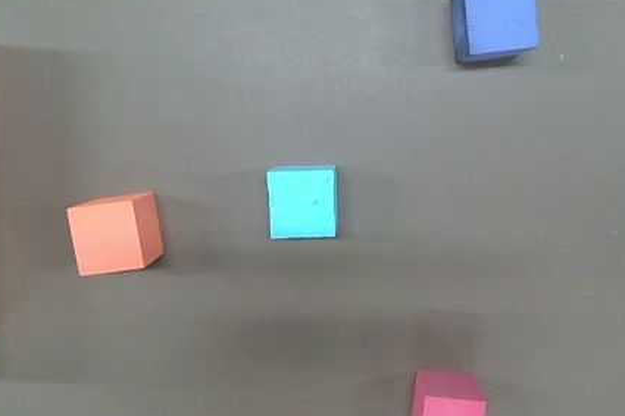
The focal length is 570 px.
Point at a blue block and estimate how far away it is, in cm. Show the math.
Location: (493, 12)
Opposite edges: (453, 24), (535, 13)
Apparent span = √((535 - 453)² + (24 - 13)²) = 83 px
Physical span ≈ 6.9 cm
Distance = focal length × physical span / apparent span = 570 × 6.9 / 83 = 47.4 cm
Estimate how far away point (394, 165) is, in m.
0.552
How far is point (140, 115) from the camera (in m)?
0.544
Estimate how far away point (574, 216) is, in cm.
56.0
